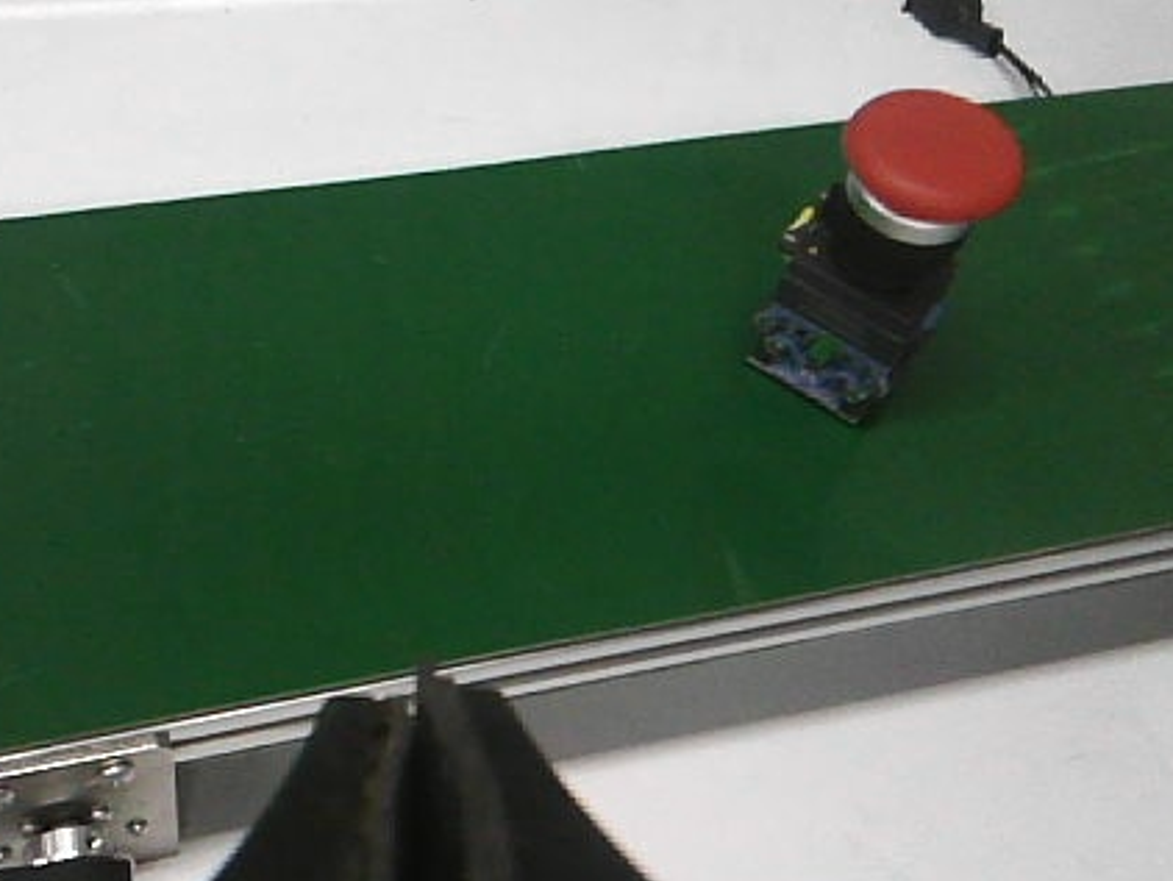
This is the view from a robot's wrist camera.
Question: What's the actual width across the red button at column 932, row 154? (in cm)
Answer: 3.6

